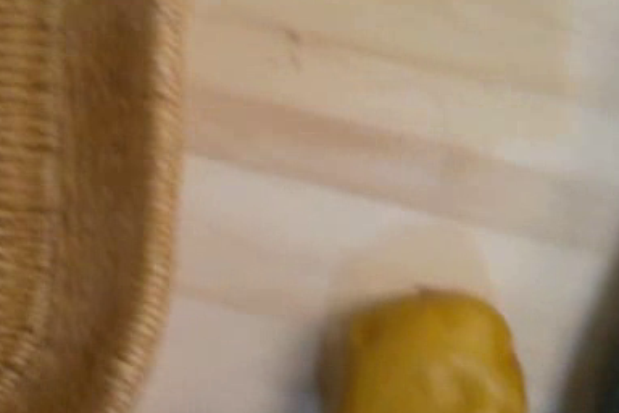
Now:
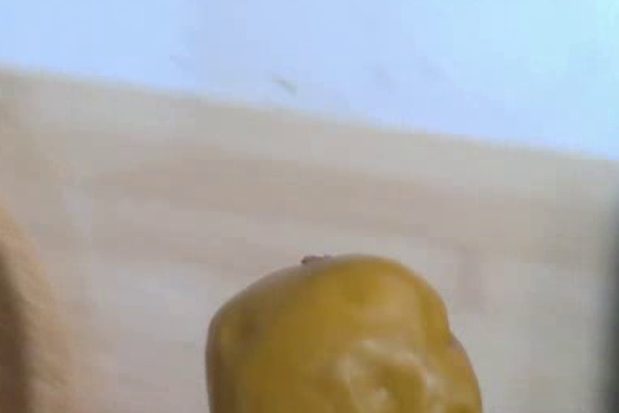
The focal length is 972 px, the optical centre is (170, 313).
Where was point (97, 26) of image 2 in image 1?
out of view
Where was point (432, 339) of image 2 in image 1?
moved
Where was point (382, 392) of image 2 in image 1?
moved
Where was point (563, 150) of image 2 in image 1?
out of view
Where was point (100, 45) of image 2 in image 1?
out of view
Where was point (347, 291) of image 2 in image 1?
moved
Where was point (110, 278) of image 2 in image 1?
out of view
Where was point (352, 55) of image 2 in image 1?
out of view
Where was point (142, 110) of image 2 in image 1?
out of view
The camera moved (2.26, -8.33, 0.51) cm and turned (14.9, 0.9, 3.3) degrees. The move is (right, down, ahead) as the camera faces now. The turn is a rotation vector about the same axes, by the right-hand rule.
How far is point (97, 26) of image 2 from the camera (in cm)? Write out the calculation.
In image 1: out of view, so can't triangulate
Depth ≈ 40.9 cm
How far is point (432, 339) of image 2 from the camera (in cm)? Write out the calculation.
In image 1: it moved, so can't triangulate
Depth ≈ 17.2 cm
